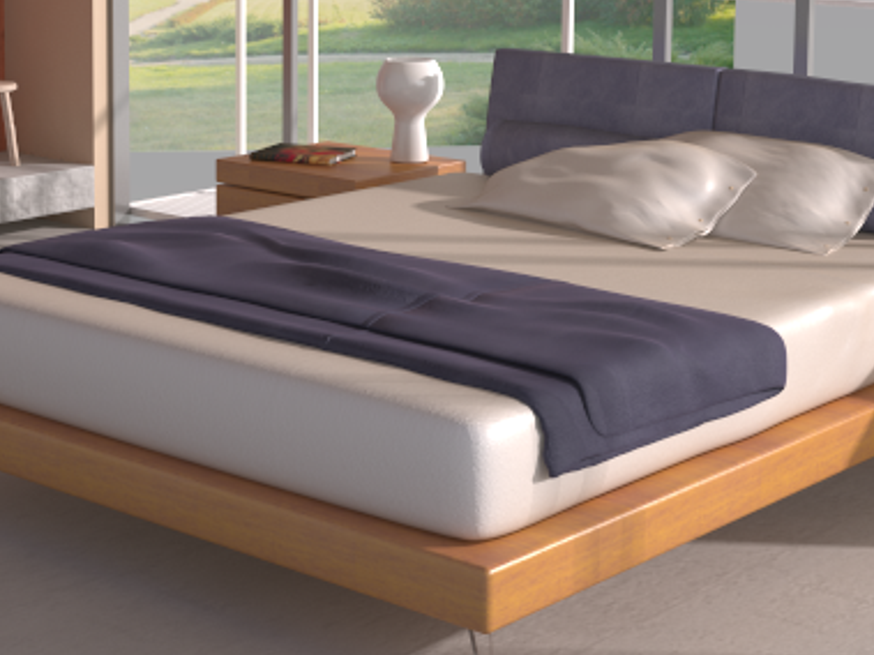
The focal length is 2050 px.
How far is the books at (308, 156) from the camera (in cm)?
688.4
